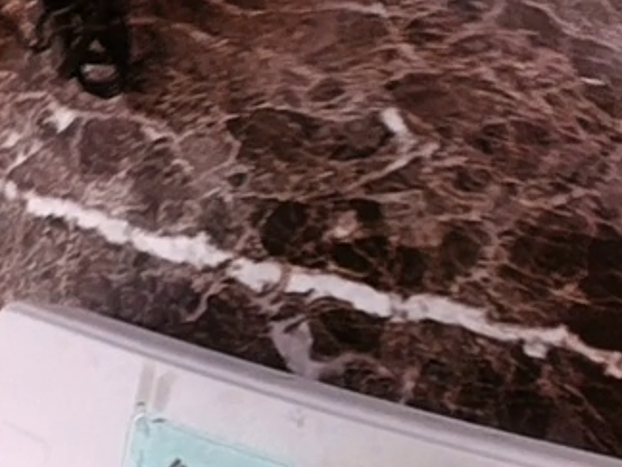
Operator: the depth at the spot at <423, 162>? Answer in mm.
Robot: 143 mm
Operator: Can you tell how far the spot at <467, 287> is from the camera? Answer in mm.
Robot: 134 mm
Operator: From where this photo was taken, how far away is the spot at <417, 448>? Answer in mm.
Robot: 101 mm
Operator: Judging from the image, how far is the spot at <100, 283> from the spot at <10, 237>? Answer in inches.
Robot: 1.4 in
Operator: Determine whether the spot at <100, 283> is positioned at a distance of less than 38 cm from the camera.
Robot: Yes
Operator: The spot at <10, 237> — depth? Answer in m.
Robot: 0.173 m
